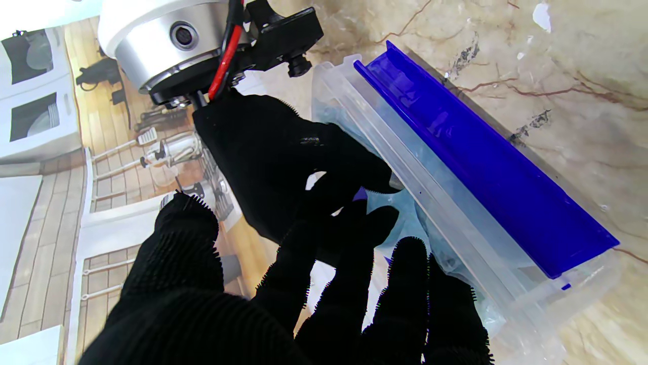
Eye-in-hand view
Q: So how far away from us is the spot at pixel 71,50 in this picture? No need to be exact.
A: 31 in.
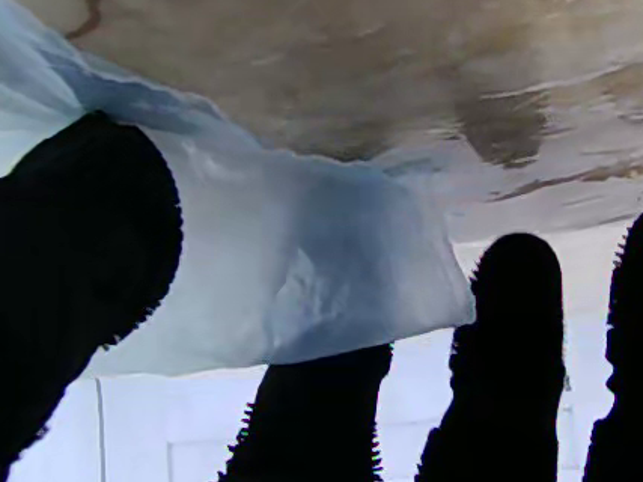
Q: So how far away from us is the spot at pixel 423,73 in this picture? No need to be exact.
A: 4 in.
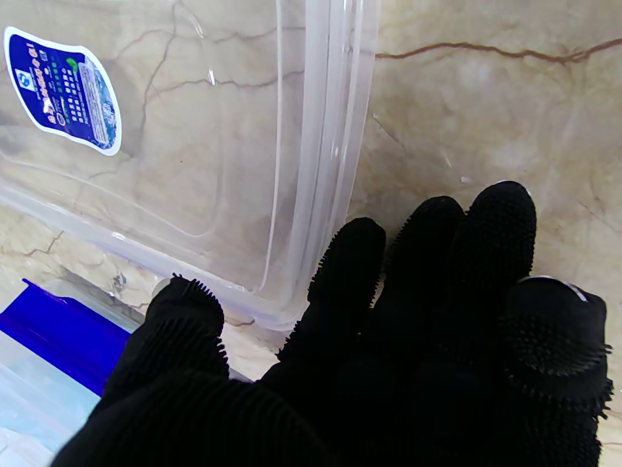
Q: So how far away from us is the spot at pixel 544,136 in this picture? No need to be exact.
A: 3 in.
